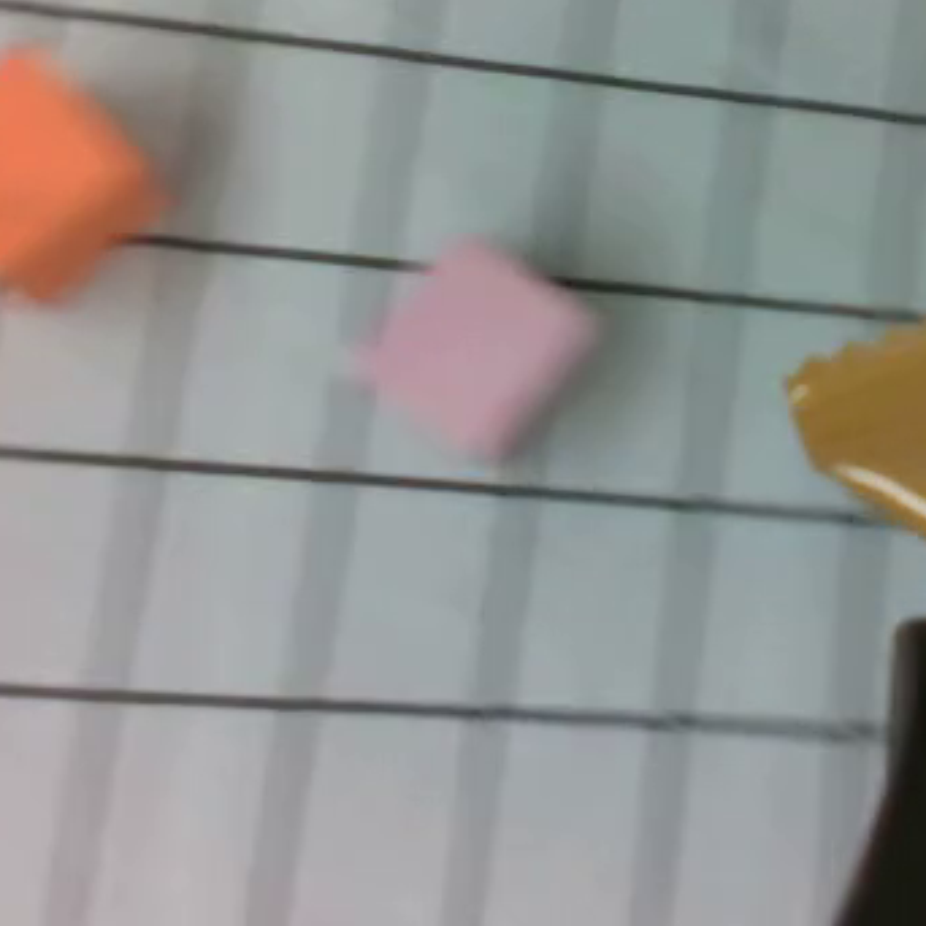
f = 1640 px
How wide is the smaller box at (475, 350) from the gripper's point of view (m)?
around 0.034 m
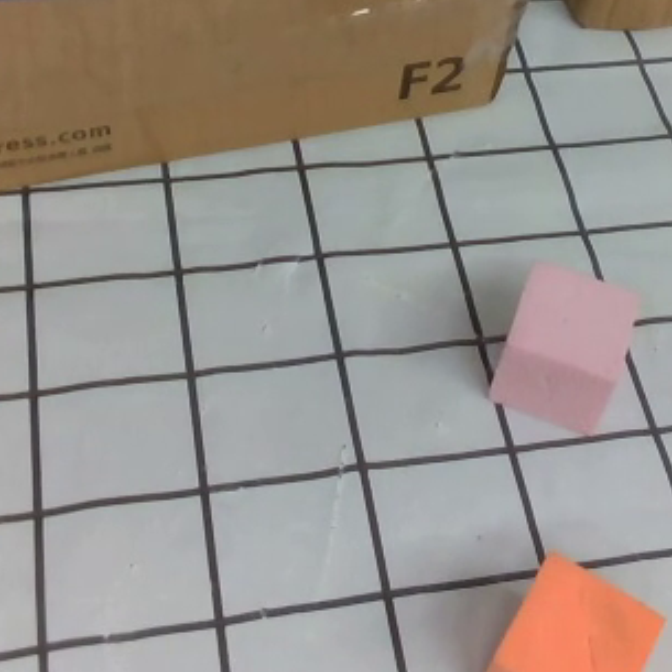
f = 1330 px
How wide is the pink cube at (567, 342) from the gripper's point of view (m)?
around 0.035 m
